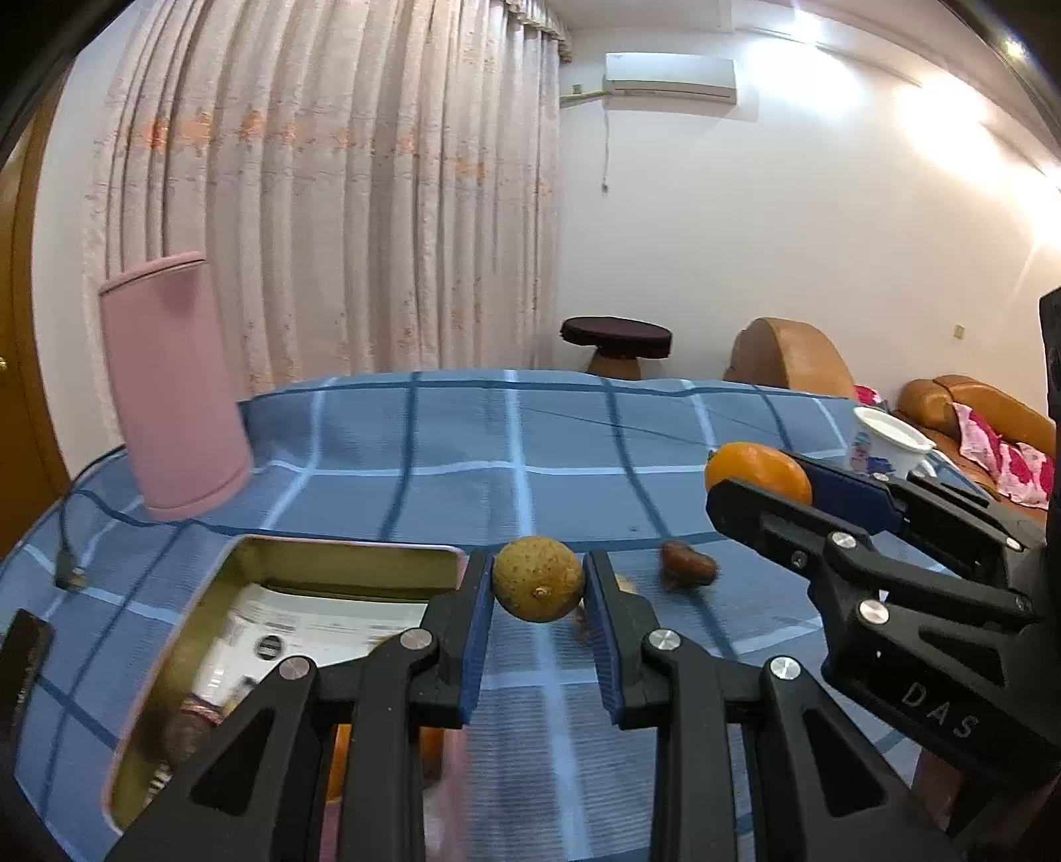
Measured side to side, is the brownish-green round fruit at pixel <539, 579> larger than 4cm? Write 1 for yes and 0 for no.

0

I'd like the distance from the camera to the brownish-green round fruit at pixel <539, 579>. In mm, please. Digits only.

103

